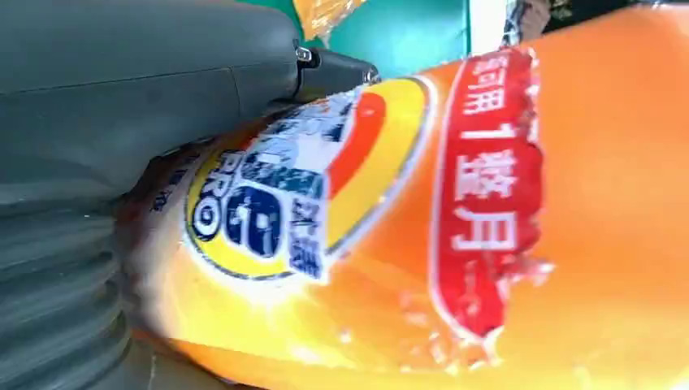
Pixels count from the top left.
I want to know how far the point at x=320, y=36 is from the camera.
The camera is 38.5 centimetres from the point at x=320, y=36.
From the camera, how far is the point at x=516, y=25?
I'd say 92.3 centimetres.
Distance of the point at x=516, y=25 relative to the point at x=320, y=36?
About 77.0 centimetres, straight-line.
